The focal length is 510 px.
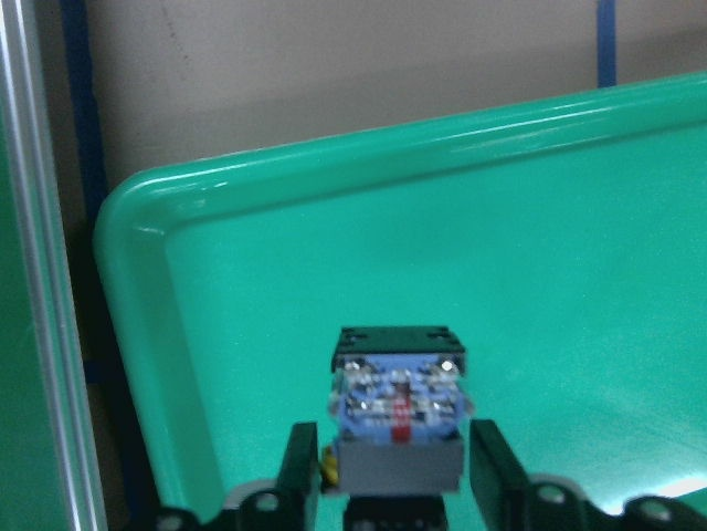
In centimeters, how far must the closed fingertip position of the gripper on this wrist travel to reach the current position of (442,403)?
2.8

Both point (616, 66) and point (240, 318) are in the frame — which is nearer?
point (240, 318)

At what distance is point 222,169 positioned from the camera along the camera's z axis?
0.198 metres

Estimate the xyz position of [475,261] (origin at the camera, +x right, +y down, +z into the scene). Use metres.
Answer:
(0.057, -0.002, 0.243)

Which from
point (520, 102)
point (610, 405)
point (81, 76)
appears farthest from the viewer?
point (610, 405)

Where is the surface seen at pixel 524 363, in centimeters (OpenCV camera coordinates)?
(8.3, 4.8, 25.4)

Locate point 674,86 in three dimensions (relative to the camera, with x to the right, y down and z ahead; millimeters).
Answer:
(140, -78, 225)

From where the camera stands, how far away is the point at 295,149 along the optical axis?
20.4 cm

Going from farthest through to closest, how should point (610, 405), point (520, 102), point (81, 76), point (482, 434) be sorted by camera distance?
point (610, 405) > point (520, 102) > point (81, 76) > point (482, 434)

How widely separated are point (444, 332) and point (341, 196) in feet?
0.289

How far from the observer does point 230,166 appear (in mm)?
199

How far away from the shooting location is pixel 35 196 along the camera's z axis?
0.502 feet

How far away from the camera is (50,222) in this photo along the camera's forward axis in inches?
6.21

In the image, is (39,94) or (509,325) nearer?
(39,94)

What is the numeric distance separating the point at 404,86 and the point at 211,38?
0.283ft

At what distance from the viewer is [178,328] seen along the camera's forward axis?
0.727 ft

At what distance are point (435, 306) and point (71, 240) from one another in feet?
0.525

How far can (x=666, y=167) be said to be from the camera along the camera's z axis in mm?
254

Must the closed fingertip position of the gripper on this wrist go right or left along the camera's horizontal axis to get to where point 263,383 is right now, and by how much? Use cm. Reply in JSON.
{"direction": "left", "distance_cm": 5.4}

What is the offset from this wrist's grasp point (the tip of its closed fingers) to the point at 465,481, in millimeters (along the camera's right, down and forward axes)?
(43, 50, 95)

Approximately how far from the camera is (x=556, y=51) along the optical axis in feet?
0.797

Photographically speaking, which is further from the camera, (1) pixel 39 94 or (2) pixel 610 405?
(2) pixel 610 405

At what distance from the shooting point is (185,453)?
0.218m

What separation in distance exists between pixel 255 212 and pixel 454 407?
0.123m

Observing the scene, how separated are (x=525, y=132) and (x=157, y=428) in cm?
19.7

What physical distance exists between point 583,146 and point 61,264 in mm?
224

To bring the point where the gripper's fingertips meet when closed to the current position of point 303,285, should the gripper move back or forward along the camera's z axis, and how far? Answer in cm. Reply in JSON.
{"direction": "forward", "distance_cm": 7.1}
